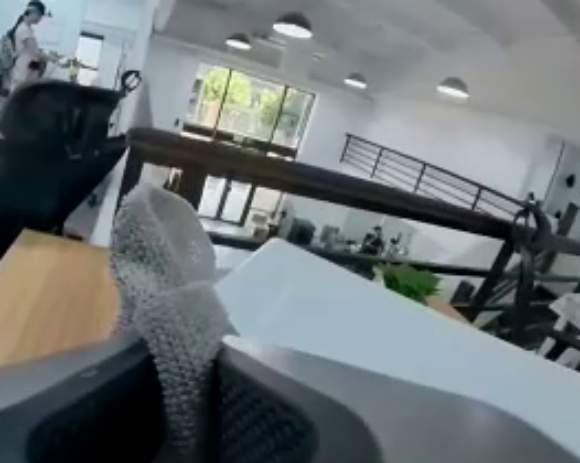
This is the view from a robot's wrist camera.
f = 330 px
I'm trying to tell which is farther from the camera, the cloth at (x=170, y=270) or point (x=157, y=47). point (x=157, y=47)
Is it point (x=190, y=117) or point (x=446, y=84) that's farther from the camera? point (x=190, y=117)
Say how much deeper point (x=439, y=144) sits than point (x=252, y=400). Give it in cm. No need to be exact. 626 centimetres
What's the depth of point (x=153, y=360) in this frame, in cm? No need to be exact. 9 centimetres
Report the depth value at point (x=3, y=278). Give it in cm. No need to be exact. 43 centimetres
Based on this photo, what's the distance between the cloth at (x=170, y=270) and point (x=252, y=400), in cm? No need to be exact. 5 centimetres
